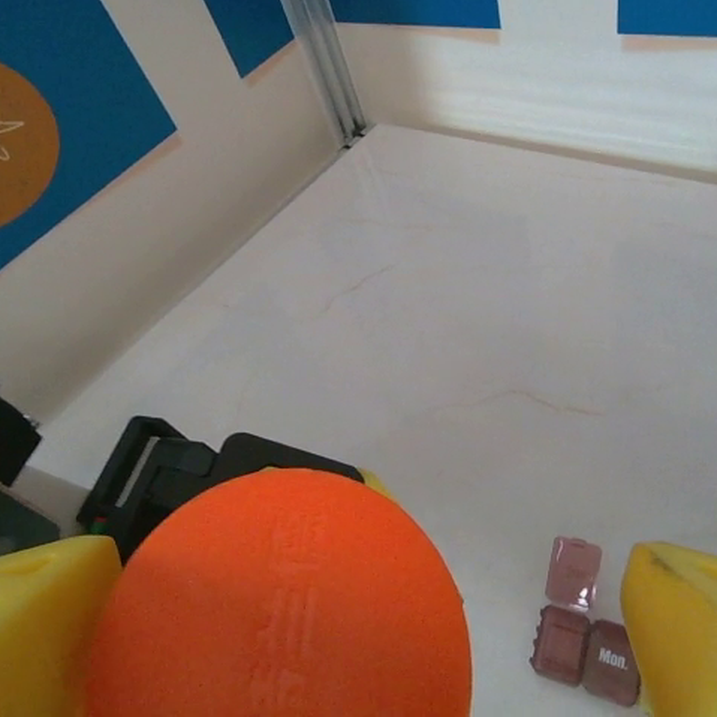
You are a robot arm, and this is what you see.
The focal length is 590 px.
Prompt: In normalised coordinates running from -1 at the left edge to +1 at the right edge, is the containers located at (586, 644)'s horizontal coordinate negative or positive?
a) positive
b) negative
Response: a

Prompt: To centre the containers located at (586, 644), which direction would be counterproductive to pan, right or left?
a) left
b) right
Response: a

